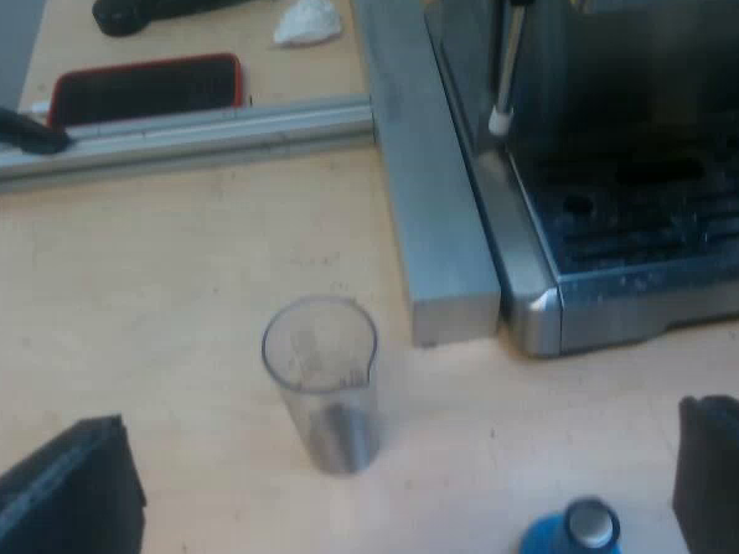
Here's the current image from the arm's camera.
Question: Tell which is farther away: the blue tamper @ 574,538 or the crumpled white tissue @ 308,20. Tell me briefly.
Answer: The crumpled white tissue is deeper.

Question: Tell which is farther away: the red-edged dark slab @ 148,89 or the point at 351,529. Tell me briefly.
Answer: The red-edged dark slab @ 148,89 is deeper.

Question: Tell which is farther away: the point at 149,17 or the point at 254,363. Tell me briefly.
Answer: The point at 149,17 is deeper.

